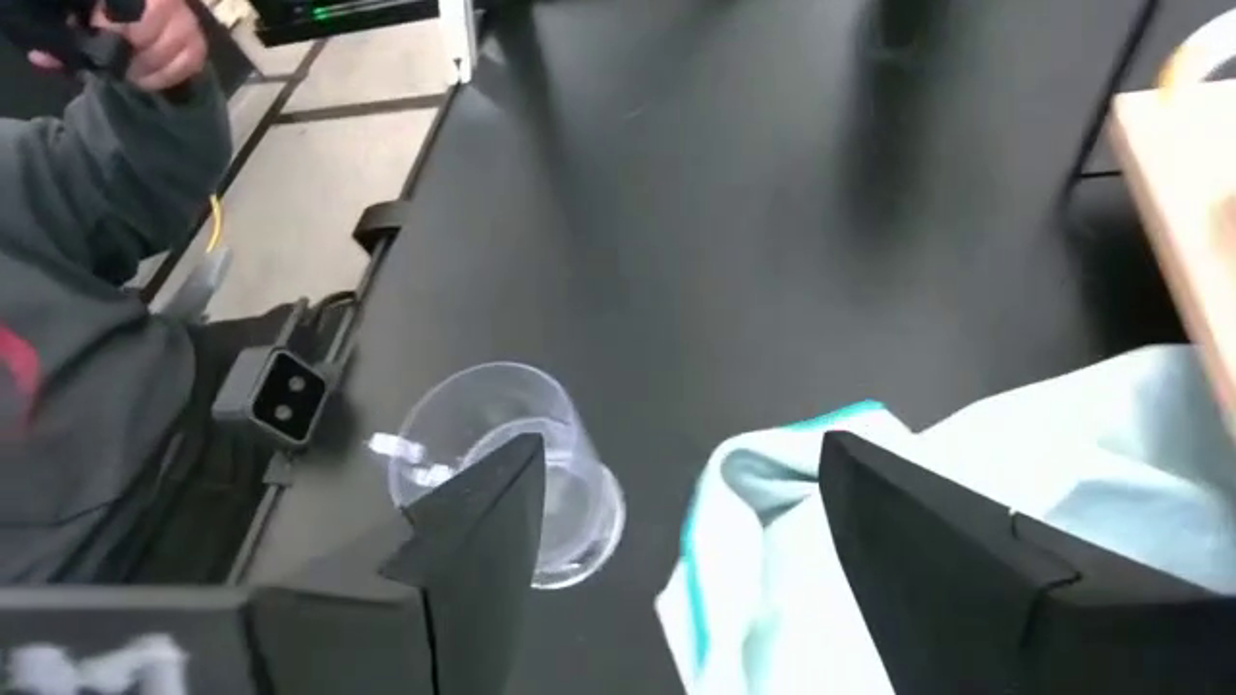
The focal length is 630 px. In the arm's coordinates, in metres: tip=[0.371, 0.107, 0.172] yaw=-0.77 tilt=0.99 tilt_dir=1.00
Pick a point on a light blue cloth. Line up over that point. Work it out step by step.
Light blue cloth: at (1095, 450)
Spot straight below the gripper: (767, 626)
Gap right in the picture ≈ 0.123 m
Gap up in the picture ≈ 0.050 m
Picture right, in the arm's axes = (cos(yaw), sin(yaw)) = (cos(-0.77), sin(-0.77)) = (0.718, -0.696)
Picture up, in the arm's axes = (-sin(yaw), cos(yaw)) = (0.696, 0.718)
Move = gap right × picture right + gap up × picture up = 0.123 × (0.718, -0.696) + 0.050 × (0.696, 0.718) = (0.123, -0.050) m
Target = tip + move = (0.371, 0.107) + (0.123, -0.050) = (0.494, 0.057) m
Distance to move = √(0.123² + (-0.050)²) = 0.133 m
Lined up before moving (within 0.02 m)? 0.133 ≥ 0.02, so no
